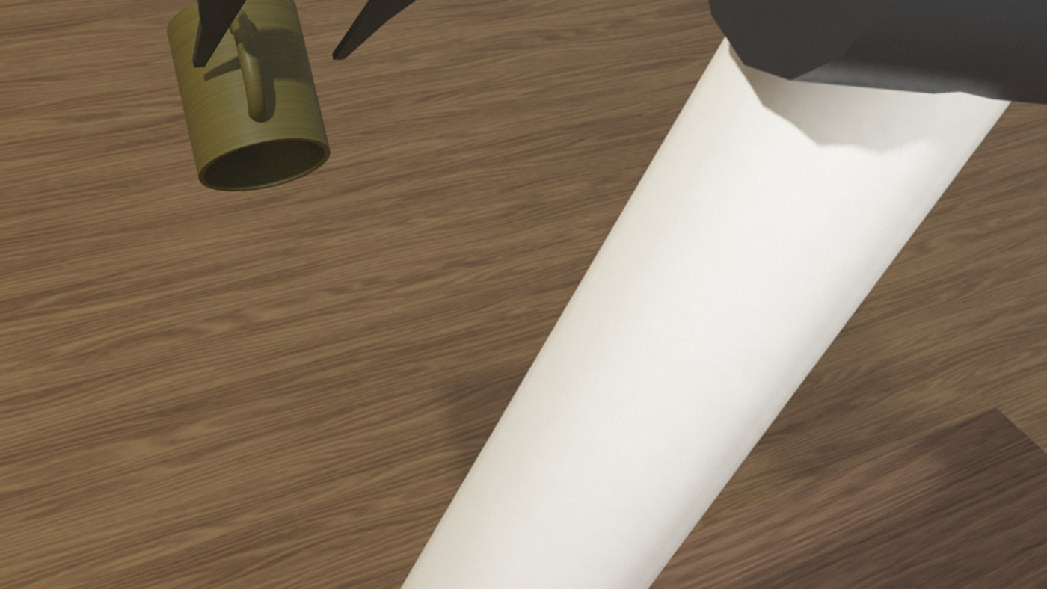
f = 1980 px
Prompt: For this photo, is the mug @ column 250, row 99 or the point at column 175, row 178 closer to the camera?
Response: mug @ column 250, row 99

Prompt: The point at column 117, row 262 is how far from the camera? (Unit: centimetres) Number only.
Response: 248

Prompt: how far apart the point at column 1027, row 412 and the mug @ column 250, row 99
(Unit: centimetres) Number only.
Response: 205

